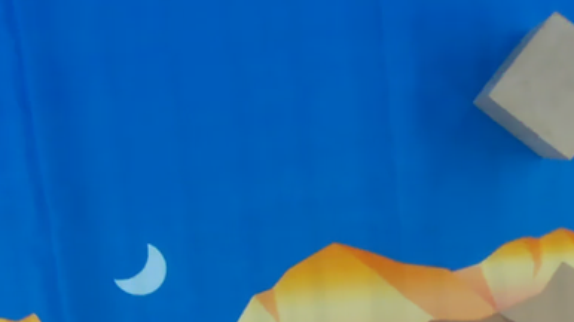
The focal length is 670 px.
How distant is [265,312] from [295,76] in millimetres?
159

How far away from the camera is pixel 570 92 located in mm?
364

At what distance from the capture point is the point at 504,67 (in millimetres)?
394

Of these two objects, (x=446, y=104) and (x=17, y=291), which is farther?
(x=17, y=291)

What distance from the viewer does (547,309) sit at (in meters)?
0.425

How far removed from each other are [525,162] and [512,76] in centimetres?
8.0

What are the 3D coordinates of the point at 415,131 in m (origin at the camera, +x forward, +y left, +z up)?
(0.435, -0.084, 0.020)

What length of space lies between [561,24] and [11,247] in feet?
1.239

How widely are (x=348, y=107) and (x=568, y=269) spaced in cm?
18.0

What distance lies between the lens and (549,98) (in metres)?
0.366

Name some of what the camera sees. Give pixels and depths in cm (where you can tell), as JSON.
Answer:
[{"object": "mountain band", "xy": [365, 299]}, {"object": "block", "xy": [556, 86], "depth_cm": 36.5}]

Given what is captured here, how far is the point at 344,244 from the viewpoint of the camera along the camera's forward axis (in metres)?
0.442

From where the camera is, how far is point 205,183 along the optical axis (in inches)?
17.88

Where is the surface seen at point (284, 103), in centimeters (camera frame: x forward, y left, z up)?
(44.6, 0.1, 3.8)

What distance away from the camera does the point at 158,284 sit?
46.0cm

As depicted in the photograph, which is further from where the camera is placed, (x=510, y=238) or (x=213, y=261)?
(x=213, y=261)

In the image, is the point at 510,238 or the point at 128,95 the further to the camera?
the point at 128,95

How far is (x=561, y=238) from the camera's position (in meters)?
0.423
